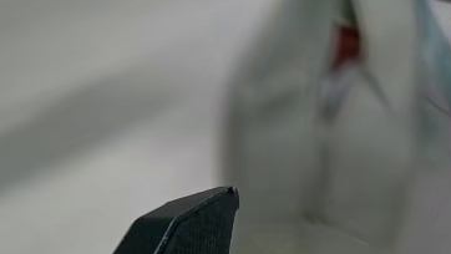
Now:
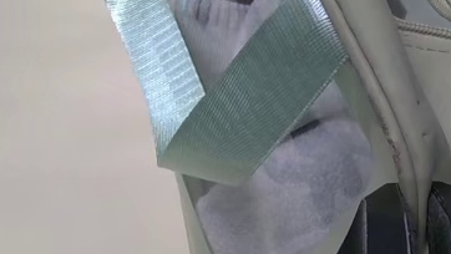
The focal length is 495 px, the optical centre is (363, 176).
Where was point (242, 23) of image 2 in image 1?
hidden
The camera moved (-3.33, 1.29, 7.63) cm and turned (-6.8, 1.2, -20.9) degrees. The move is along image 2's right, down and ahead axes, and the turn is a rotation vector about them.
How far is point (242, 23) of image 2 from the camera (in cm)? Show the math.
Same point in image 1: hidden, so can't triangulate
Estimated depth ≈ 18.4 cm
